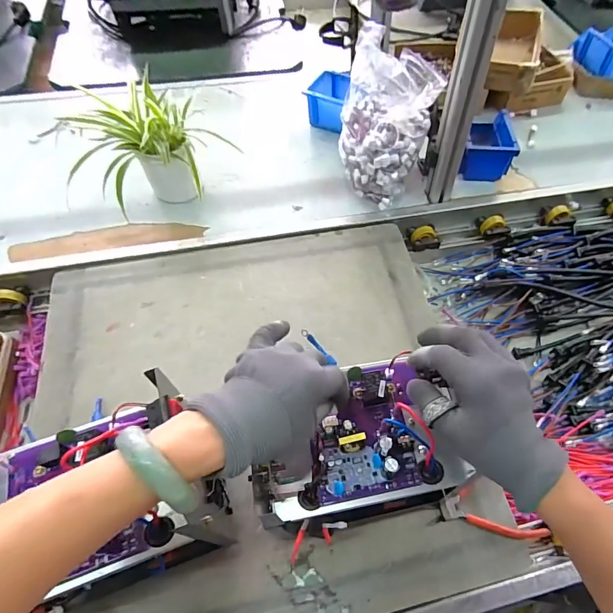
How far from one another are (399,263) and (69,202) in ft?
1.905

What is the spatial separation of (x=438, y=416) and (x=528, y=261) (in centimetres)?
54.6

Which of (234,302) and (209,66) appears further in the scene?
(209,66)

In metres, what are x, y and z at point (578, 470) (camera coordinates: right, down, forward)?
(0.404, 0.242, 0.504)

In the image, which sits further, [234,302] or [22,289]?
[22,289]

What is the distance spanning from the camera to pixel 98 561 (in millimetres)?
335

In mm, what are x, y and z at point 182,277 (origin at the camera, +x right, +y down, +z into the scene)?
(-200, -41, 704)

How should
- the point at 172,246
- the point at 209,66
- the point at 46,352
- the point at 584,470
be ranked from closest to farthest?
the point at 584,470 < the point at 46,352 < the point at 172,246 < the point at 209,66

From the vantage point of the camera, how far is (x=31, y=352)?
2.295 ft

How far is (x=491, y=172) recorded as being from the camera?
2.523 feet

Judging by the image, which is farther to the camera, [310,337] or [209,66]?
[209,66]

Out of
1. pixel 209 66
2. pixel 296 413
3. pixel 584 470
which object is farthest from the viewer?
pixel 209 66

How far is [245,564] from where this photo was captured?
434 mm

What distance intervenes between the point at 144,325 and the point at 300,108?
64.0 centimetres

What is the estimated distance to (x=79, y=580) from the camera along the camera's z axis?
0.334 meters

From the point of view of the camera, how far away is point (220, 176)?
2.746ft

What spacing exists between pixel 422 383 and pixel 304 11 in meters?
1.318

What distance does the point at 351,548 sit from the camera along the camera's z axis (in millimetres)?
436

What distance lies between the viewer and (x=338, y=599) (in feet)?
1.327

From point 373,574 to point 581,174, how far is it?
2.937 feet

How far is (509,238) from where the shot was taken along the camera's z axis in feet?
2.427

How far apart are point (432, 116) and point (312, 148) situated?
10.56 inches

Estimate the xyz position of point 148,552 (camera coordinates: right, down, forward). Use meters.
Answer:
(-0.141, 0.226, 0.350)
